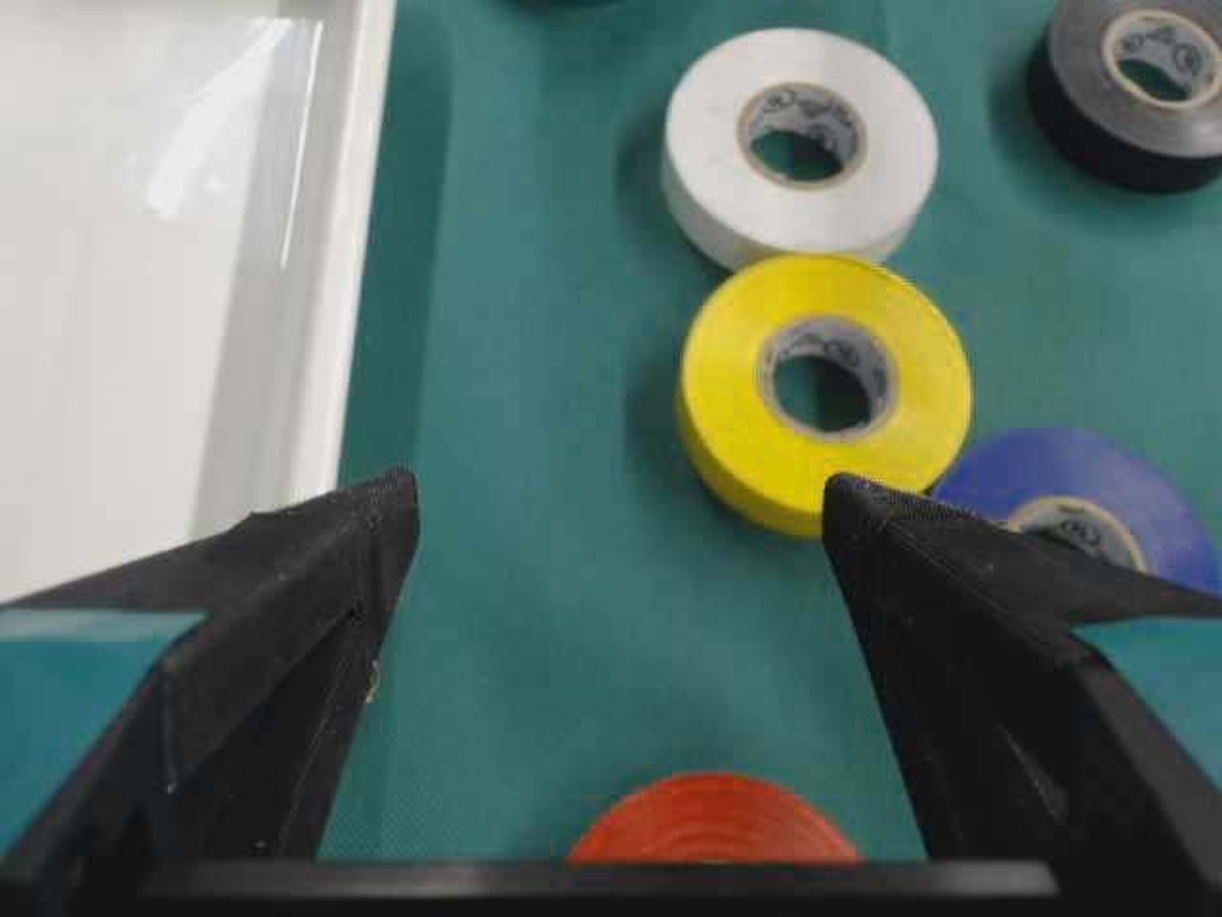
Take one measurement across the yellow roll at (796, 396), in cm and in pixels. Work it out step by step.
Physical size: about 7.7 cm
Opposite edges: (685, 446), (952, 327)
Size in pixels = sqrt((952 - 685)^2 + (446 - 327)^2) = 292 px
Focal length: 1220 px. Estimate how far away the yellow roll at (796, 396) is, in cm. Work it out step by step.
Distance = focal length * physical size / size in pixels = 1220 * 7.7 / 292 = 32.2 cm
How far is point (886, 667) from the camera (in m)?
0.142
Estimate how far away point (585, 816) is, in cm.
27.9
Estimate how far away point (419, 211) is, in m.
0.340
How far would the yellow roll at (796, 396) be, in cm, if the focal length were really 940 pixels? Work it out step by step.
Distance = focal length * physical size / size in pixels = 940 * 7.7 / 292 = 24.8 cm
